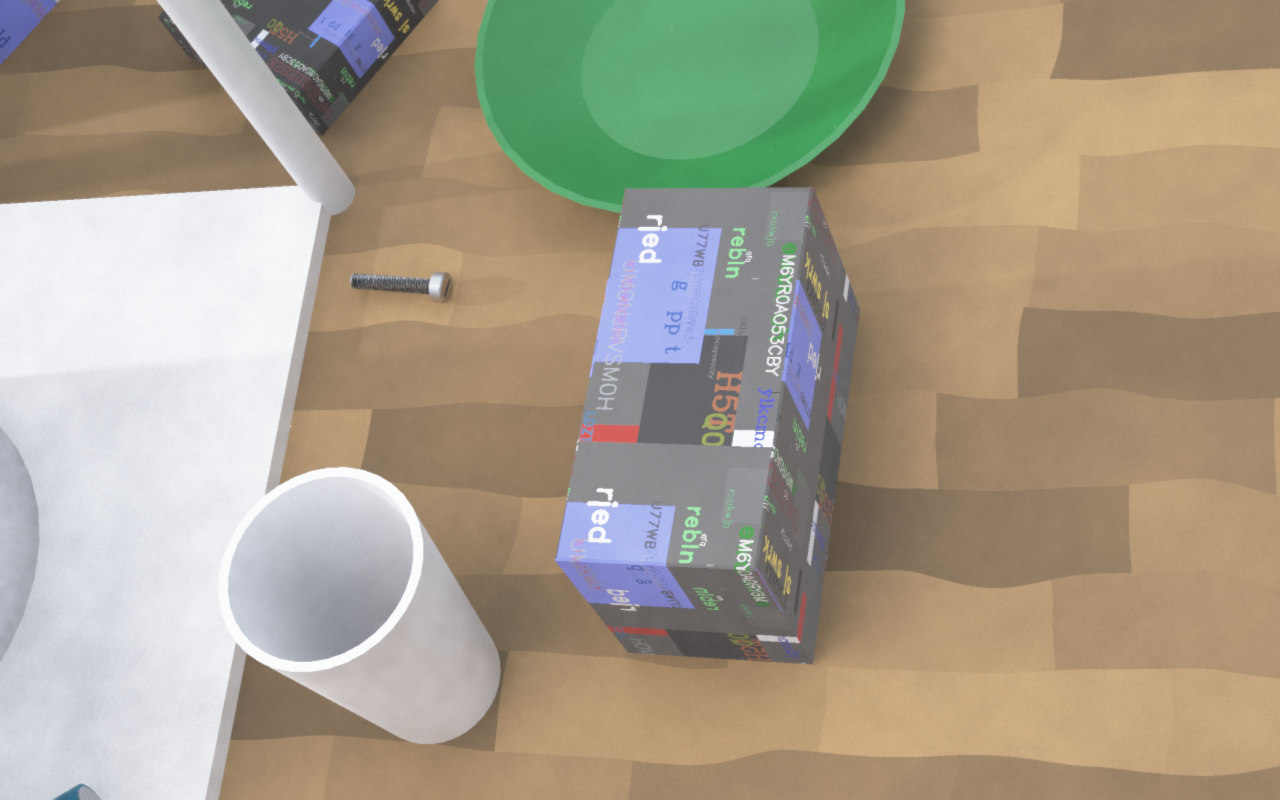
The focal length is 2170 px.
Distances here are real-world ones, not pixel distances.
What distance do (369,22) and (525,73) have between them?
0.069 metres

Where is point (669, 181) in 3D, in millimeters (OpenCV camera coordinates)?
(11, -79, 786)

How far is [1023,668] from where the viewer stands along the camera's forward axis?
0.680 meters

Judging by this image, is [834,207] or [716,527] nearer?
[716,527]

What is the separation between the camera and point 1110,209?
0.745 m

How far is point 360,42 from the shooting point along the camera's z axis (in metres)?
0.845

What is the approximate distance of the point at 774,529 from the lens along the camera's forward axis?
0.648m

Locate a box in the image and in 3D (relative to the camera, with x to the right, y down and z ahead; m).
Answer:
[713, 425], at (0.022, 0.008, 0.655)

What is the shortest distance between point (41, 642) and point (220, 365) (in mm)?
120

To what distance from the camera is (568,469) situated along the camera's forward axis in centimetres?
75.7

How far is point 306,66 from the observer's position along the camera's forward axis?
836 millimetres

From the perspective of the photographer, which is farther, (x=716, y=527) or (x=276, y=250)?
(x=276, y=250)

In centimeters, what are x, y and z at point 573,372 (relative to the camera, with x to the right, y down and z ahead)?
(-2.4, -1.0, 77.4)

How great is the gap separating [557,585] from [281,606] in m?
0.101

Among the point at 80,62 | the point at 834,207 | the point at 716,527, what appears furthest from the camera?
the point at 80,62

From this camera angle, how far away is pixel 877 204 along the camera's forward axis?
2.530ft

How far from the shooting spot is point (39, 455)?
2.660 ft

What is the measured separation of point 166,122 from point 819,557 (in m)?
0.348
